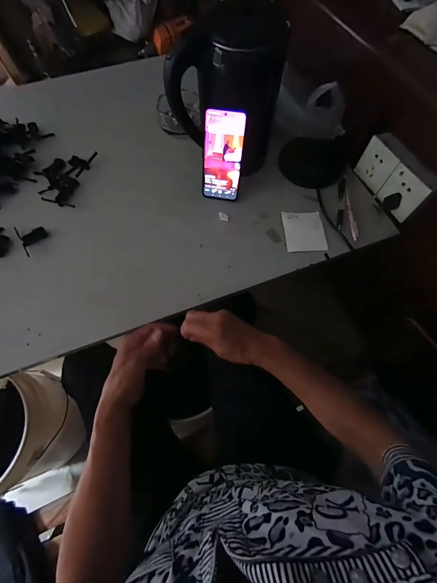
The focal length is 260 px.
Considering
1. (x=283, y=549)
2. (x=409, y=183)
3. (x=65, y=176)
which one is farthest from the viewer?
(x=65, y=176)

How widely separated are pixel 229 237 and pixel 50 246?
365 mm

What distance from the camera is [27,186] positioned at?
0.569 metres

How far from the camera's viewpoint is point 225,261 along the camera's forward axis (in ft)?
1.652

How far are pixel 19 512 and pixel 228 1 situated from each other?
3.296 feet

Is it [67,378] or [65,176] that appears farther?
[65,176]

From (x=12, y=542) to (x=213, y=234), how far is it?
0.750 meters

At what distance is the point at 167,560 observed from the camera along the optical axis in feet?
0.740

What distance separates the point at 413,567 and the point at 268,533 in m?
0.104

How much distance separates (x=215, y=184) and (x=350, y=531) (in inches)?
21.56

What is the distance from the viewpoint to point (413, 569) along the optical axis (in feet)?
0.542

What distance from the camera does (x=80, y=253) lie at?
52.1cm

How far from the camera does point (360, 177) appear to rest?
604mm

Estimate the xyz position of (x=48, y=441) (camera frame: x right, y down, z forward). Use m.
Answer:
(-0.430, 0.379, 0.644)

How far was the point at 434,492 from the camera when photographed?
9.21 inches

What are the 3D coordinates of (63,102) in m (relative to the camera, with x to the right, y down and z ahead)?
(-0.498, -0.606, 0.818)

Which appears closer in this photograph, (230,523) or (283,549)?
(283,549)

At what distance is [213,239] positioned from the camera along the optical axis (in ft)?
1.714

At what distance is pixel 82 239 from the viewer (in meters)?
0.531

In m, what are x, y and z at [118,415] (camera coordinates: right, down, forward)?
(-0.131, 0.163, 0.335)

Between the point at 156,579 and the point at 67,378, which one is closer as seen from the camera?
the point at 156,579

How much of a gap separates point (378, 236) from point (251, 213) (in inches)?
10.57

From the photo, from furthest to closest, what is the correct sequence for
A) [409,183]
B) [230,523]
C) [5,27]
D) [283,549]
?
[5,27] > [409,183] > [230,523] > [283,549]
